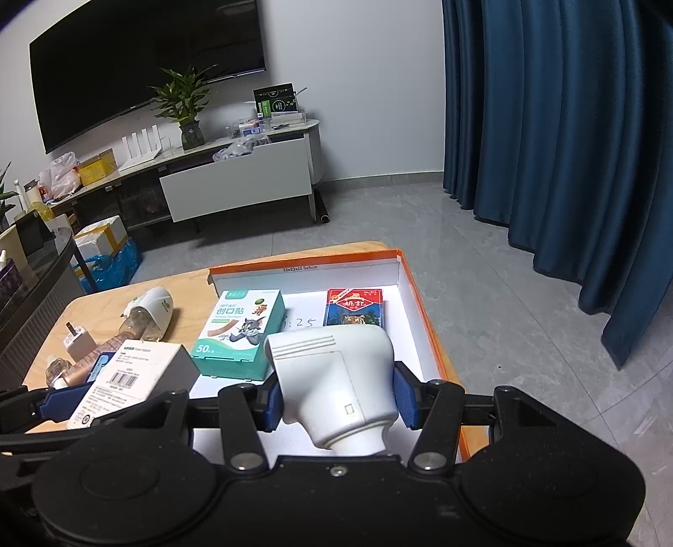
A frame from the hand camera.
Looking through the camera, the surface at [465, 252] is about one hundred thirteen centimetres away.
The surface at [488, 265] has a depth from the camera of one hundred five centimetres.
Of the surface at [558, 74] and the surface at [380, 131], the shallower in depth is the surface at [558, 74].
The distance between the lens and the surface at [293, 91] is one hundred twenty-two centimetres.
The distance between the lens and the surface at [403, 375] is twelve centimetres.
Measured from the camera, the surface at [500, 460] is five centimetres away.
